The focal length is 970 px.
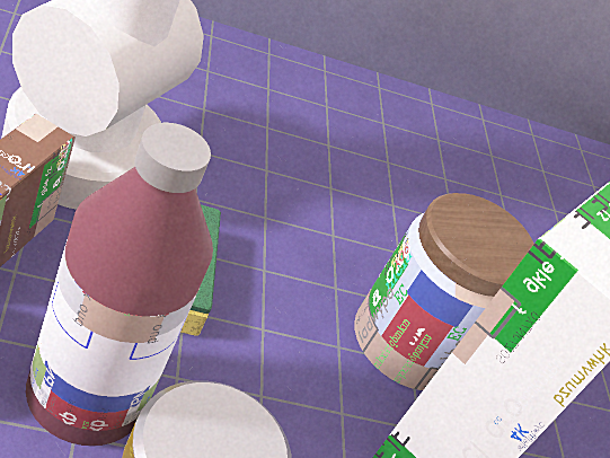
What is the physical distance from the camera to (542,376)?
1.514 feet

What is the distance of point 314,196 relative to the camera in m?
0.719

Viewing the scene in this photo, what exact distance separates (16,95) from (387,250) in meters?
0.279

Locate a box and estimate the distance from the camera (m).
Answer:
[550, 333], 0.450 m

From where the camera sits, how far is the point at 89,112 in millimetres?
568

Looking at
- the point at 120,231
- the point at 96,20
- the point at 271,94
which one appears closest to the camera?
the point at 120,231

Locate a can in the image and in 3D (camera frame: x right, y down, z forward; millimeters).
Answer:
[205,457], at (-50, 115, 487)

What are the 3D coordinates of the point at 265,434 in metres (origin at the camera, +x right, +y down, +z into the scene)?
(-0.021, 0.108, 0.509)

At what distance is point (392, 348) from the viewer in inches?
23.54

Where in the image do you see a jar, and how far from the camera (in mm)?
(438, 285), 558 mm

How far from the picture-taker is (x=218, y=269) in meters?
0.631

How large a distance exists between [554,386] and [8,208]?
30.0 centimetres

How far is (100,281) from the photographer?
1.395ft

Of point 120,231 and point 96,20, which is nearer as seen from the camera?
point 120,231

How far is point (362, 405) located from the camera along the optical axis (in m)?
0.595

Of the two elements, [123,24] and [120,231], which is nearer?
[120,231]

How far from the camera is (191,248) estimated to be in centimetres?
43.1

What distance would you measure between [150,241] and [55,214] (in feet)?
0.706

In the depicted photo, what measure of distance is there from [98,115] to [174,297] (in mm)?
174

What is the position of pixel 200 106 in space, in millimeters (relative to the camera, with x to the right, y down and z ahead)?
(-80, -94, 745)
